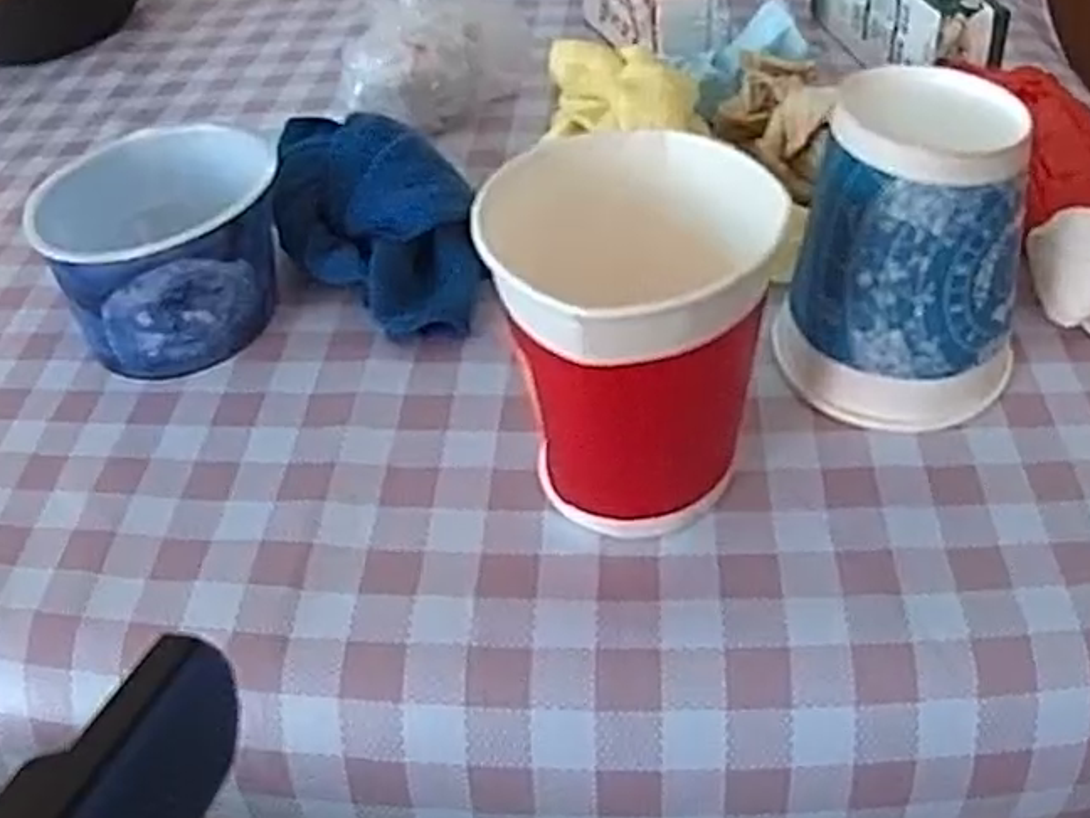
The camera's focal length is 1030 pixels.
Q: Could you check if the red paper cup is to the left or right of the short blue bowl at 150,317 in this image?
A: right
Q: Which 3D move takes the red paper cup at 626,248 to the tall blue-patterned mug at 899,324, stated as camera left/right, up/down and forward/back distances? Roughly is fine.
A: right by 70 millimetres, down by 14 millimetres, forward by 51 millimetres
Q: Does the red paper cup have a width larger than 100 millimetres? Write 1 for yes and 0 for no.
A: 0
